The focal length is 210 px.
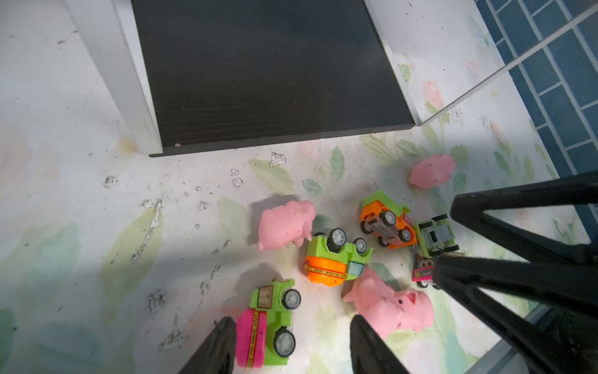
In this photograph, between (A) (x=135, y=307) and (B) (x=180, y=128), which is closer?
(A) (x=135, y=307)

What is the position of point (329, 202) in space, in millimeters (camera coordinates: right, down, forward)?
(35, 2, 193)

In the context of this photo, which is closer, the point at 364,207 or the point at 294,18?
the point at 364,207

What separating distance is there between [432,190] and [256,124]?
0.224m

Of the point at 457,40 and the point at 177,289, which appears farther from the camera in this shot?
the point at 457,40

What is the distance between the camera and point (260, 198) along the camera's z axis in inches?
6.61

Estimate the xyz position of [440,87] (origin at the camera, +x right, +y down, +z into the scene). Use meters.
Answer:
(0.228, -0.163, 0.321)

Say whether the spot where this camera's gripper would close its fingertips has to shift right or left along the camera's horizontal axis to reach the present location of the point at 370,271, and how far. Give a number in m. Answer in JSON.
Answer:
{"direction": "right", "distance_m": 0.064}

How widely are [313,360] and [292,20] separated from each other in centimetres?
29.3

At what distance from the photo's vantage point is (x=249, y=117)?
0.560 ft

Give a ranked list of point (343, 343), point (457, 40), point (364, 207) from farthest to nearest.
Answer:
point (457, 40) > point (364, 207) > point (343, 343)

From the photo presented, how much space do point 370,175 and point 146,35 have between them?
0.722 ft

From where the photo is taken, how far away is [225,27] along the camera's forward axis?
0.183 meters

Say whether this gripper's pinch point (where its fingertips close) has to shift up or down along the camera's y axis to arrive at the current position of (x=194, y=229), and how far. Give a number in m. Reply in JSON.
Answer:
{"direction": "up", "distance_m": 0.032}

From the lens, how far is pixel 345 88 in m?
0.223

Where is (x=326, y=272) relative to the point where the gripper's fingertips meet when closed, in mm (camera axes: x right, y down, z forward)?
(24, -2, 54)

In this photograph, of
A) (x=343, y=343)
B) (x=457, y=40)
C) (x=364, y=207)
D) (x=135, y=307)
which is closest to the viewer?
(x=135, y=307)

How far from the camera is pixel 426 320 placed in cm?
16.9

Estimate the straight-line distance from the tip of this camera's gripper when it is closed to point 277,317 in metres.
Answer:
0.042

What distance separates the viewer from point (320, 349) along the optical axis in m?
0.158

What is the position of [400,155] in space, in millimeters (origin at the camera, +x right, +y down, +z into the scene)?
(129, -49, 248)

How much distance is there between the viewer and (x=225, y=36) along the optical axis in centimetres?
18.1

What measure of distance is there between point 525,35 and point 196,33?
701mm

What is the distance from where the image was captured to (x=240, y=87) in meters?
0.174

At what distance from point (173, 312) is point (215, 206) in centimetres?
6.7

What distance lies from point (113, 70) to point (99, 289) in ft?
0.355

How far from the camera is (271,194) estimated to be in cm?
17.3
